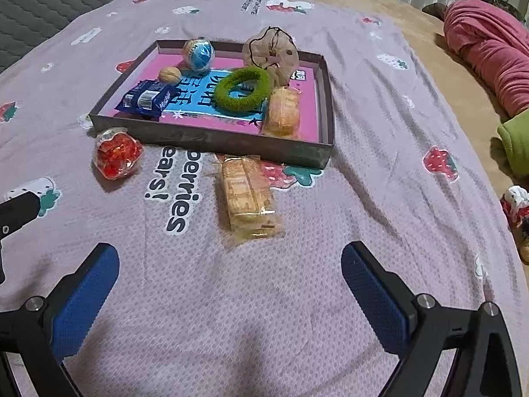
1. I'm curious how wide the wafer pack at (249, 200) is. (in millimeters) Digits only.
42
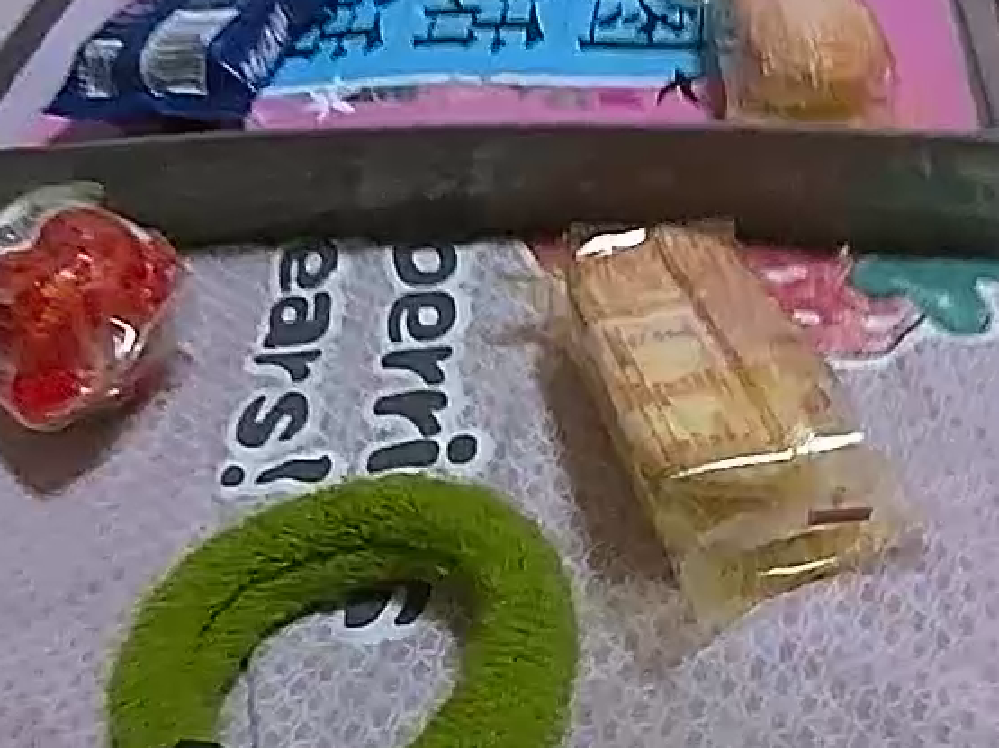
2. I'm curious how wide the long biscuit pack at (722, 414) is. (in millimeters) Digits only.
41
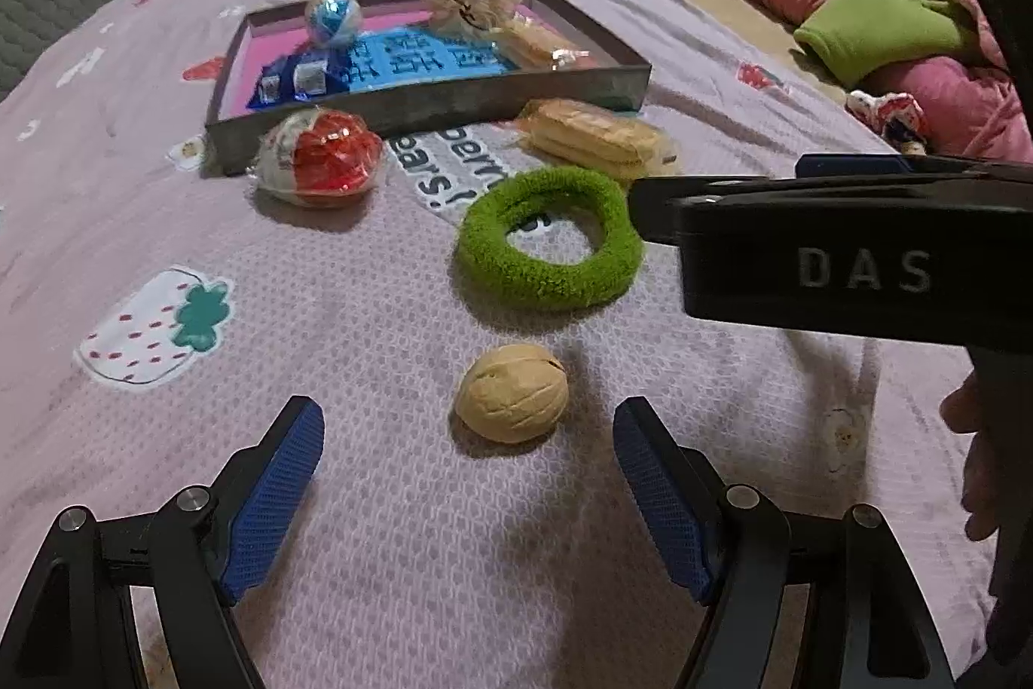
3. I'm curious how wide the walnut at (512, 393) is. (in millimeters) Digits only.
32
